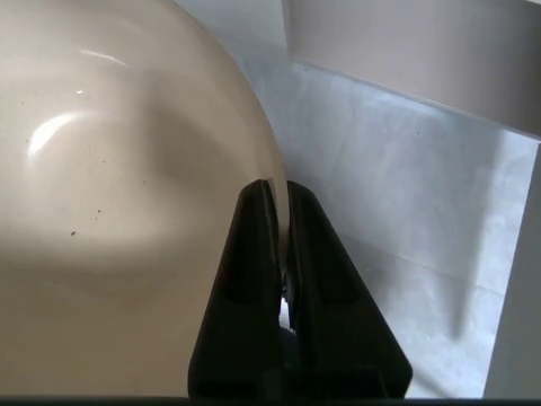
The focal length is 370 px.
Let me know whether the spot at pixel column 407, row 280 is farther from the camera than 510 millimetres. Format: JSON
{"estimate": true}
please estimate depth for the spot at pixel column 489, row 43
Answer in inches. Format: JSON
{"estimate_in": 19.9}
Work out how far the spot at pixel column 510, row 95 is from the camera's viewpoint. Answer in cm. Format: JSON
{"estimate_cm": 52.2}
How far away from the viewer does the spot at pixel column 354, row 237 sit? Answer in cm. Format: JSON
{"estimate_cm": 69.3}
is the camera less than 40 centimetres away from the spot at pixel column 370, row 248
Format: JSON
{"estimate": false}
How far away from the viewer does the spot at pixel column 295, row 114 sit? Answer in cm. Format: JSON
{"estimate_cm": 68.6}
